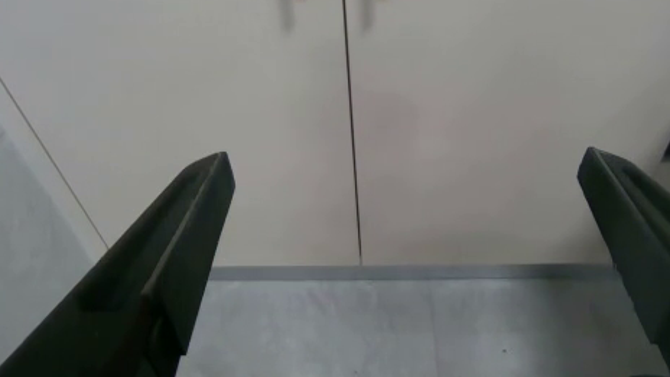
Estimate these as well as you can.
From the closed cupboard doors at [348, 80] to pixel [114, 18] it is 0.249m.
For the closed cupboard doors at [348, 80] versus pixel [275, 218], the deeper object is pixel [275, 218].
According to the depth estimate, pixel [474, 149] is 0.593m from the camera.
